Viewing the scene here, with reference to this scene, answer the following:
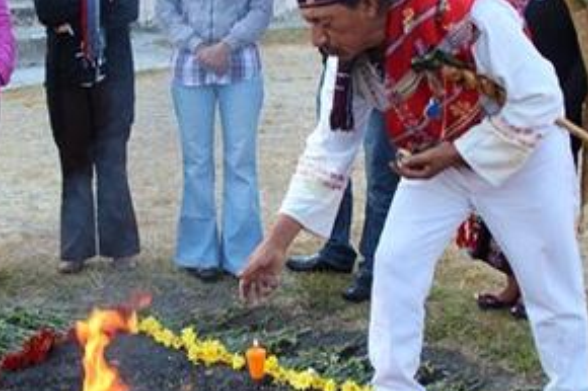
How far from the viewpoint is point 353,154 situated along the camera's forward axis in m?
3.83

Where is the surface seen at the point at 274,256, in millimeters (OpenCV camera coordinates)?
(-68, 213, 3583)

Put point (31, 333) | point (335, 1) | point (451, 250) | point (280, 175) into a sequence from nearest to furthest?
point (335, 1)
point (31, 333)
point (451, 250)
point (280, 175)

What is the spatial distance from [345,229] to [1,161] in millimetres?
3912

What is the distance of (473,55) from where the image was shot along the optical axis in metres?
3.41

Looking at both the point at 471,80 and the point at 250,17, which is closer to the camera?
the point at 471,80

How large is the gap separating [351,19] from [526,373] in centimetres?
210

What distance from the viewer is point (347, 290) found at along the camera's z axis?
565 centimetres

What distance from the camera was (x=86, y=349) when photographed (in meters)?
4.53

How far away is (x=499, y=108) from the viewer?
11.4ft

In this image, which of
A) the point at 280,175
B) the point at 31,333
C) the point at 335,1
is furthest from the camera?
the point at 280,175

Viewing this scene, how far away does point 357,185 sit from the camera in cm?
822

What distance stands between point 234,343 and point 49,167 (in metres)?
4.17

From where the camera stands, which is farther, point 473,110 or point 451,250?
point 451,250

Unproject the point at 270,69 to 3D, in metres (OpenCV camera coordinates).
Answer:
(-0.33, -1.74, 14.36)

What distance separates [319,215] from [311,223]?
0.06 m

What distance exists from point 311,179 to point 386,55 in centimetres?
55

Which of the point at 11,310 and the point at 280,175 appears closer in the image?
the point at 11,310

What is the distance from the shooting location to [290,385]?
437cm

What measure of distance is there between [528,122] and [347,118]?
2.14 ft

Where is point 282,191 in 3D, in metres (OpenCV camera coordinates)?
(-0.09, -0.03, 8.00)

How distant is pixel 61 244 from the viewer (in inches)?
238

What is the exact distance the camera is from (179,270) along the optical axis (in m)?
6.10
